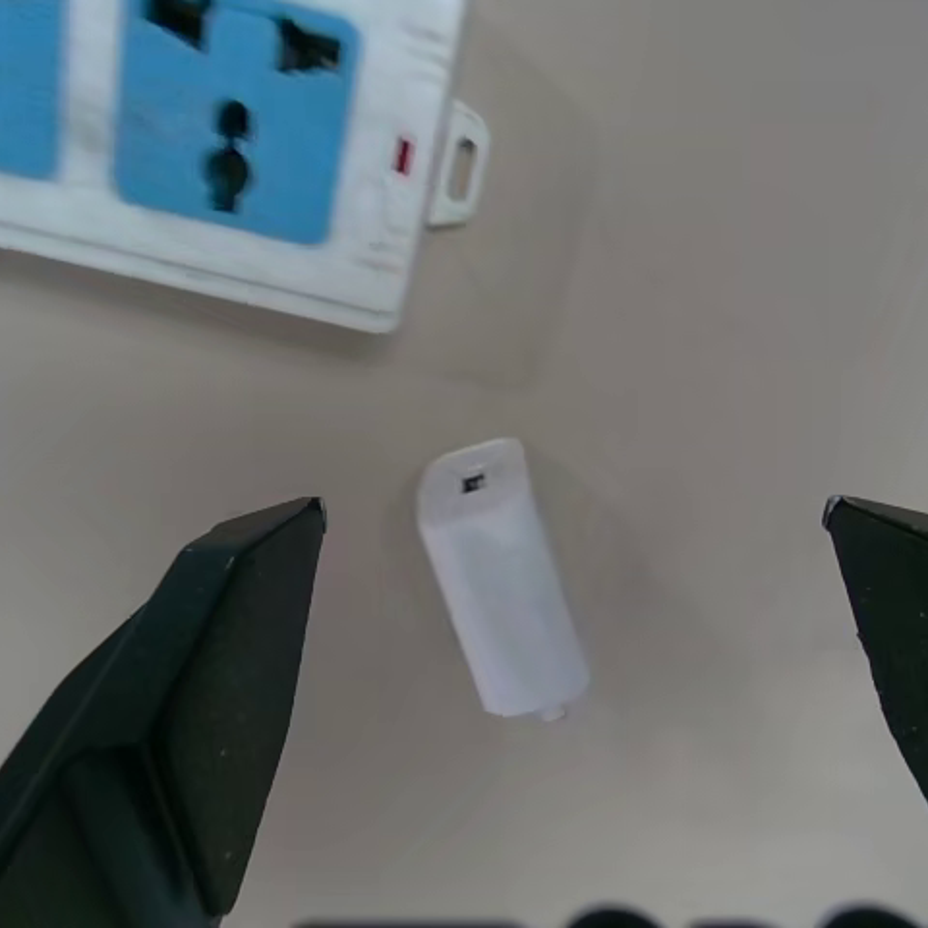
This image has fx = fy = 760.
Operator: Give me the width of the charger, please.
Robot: 2.5 centimeters.
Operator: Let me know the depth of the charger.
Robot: 16.1 centimeters.
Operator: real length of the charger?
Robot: 6.2 centimeters.
